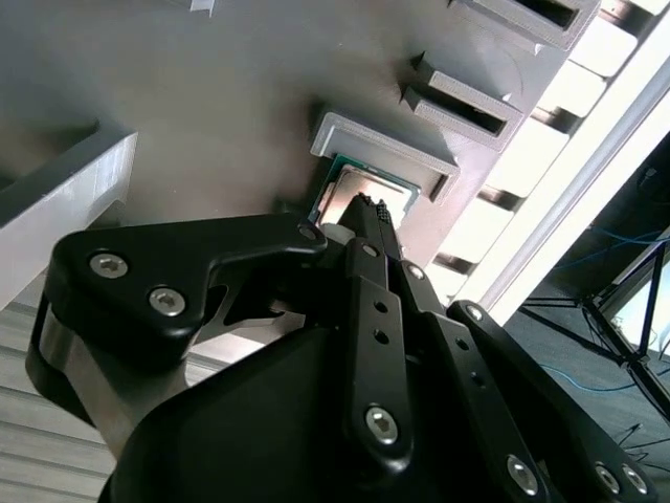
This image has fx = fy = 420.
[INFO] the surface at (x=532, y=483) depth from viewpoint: 6.5 centimeters
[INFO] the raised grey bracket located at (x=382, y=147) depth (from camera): 15.5 centimeters
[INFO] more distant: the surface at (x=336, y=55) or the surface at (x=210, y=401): The surface at (x=336, y=55)
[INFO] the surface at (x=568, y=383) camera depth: 154.1 centimeters
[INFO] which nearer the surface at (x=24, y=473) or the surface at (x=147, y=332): The surface at (x=147, y=332)
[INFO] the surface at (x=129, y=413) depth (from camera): 6.4 centimeters
